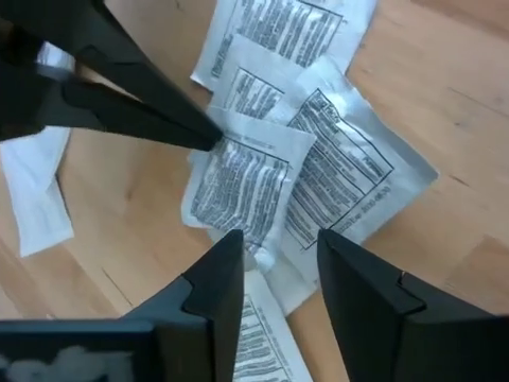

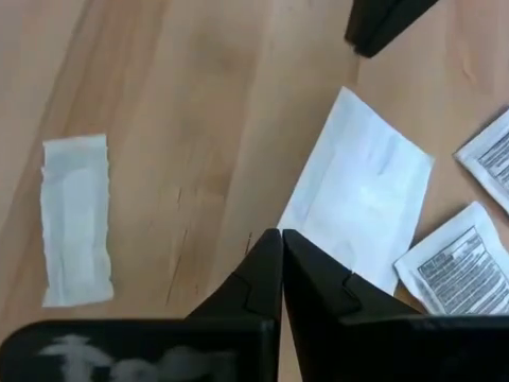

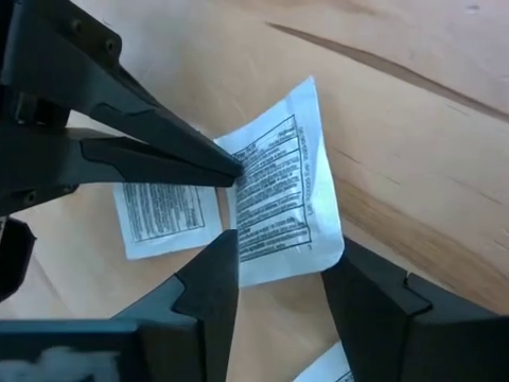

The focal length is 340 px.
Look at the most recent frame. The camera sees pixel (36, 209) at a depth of 210 millimetres.
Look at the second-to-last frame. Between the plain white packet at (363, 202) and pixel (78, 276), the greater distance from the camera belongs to the plain white packet at (363, 202).
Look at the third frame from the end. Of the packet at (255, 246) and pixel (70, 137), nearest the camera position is the packet at (255, 246).
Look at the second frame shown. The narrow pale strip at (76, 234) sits 120 millimetres from the camera.
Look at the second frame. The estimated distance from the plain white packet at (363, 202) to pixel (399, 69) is 69 millimetres.
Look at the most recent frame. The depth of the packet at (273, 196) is 115 millimetres.
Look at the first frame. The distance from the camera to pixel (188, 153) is 142 millimetres.
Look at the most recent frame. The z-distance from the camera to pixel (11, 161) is 102 millimetres.
